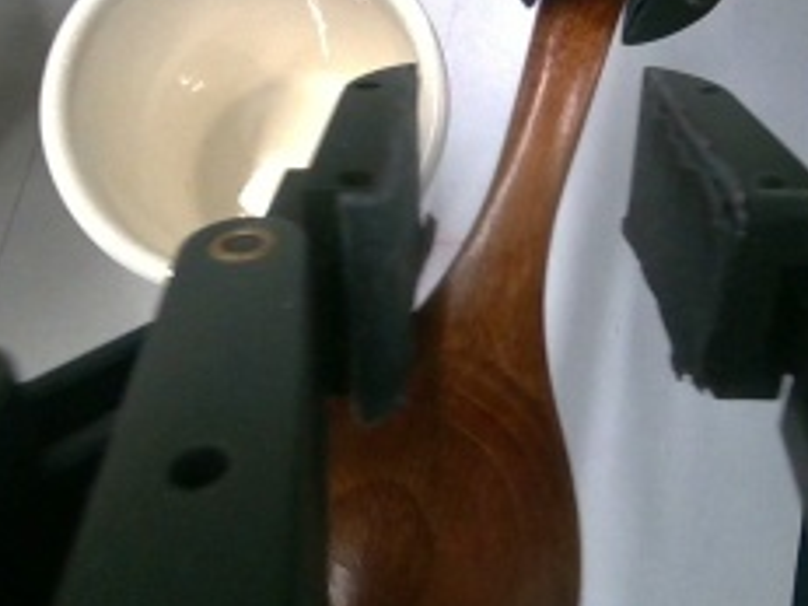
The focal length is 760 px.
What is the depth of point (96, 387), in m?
0.072
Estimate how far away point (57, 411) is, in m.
0.069
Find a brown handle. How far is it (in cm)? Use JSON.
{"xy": [452, 485], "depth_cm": 8.9}
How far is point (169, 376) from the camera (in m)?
0.060
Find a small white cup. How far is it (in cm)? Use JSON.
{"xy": [225, 26], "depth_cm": 15.0}
